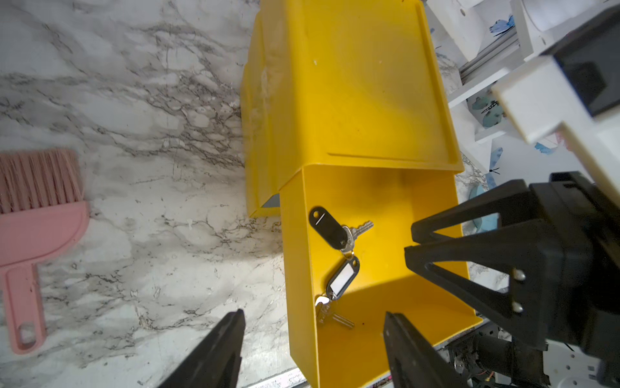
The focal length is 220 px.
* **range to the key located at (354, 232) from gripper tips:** 5.5 inches.
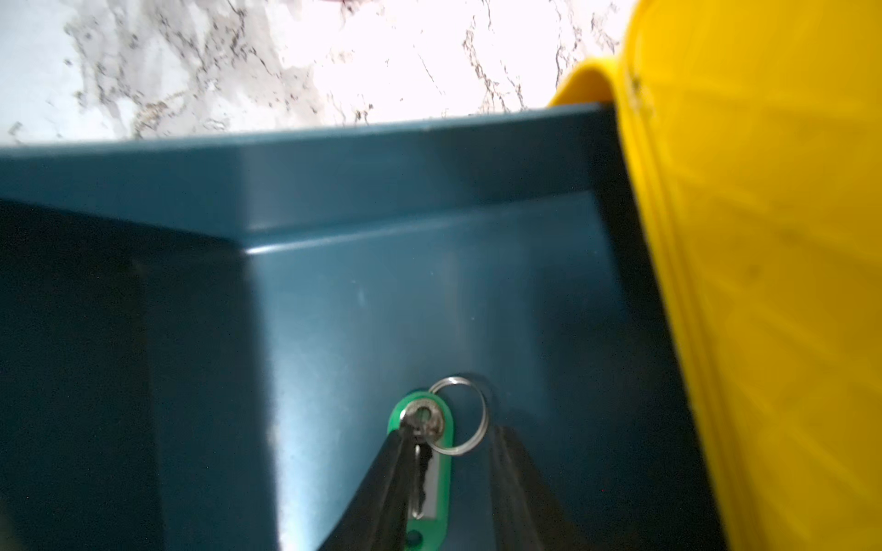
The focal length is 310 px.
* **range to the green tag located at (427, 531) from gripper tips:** 1.0 inches.
